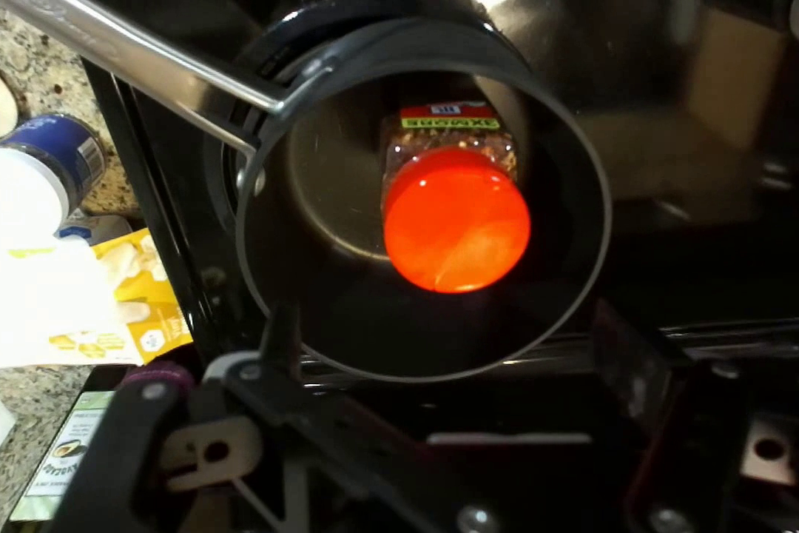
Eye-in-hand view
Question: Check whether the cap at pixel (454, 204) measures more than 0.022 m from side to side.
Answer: Yep.

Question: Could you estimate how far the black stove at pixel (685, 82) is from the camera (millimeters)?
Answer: ~341 mm.

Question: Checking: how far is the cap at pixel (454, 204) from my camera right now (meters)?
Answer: ~0.198 m.

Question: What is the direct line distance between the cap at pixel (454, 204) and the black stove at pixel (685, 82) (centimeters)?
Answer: ~24.3 cm.

